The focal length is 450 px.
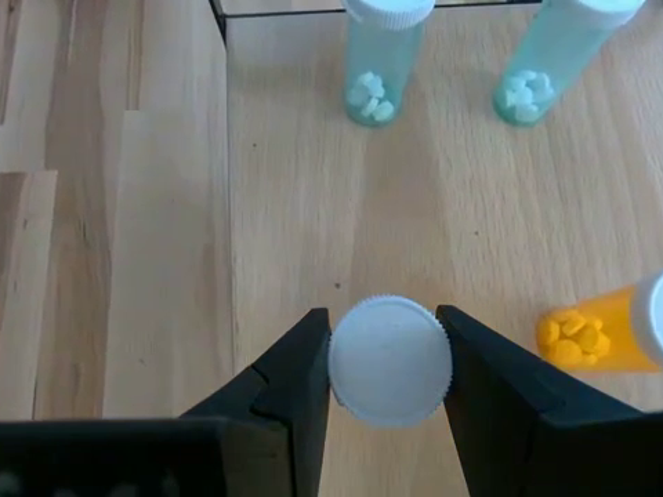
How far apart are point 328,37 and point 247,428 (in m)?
0.18

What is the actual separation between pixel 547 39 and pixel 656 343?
0.10 metres

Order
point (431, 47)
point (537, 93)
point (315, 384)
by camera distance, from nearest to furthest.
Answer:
point (315, 384)
point (537, 93)
point (431, 47)

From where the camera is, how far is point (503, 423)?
0.222 feet

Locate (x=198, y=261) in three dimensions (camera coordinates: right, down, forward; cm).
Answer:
(-9.3, 0.9, 31.5)

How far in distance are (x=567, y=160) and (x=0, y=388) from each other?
351 millimetres

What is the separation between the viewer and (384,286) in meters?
0.16

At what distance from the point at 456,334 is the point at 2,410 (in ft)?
1.04

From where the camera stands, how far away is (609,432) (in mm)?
45

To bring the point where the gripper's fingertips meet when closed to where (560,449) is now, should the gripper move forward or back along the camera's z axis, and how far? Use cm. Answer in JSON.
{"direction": "back", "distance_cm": 5.6}

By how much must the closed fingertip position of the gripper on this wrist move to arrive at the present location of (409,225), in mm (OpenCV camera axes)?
(16, -27, 58)

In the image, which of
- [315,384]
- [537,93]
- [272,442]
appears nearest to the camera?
[272,442]

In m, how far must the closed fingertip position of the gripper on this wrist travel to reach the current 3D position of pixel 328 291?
0.05

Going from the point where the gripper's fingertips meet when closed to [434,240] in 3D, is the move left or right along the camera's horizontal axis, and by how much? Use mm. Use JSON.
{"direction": "right", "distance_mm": 25}

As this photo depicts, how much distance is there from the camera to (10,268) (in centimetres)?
31.2

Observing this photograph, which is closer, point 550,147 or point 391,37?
point 391,37

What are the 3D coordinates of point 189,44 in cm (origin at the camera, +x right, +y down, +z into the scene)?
(-11.5, -16.5, 36.4)

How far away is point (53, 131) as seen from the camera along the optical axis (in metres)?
0.34

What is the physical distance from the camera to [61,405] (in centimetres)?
28.8

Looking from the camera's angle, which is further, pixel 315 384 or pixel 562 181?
pixel 562 181

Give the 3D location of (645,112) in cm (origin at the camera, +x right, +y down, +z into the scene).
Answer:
(13.4, -5.8, 18.5)

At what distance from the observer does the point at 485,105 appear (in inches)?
7.14

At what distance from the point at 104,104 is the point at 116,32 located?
68 millimetres

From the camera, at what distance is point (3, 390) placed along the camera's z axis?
29.0cm

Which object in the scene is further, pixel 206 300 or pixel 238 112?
pixel 206 300

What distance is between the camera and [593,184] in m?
0.17

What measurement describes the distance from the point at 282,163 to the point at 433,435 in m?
0.11
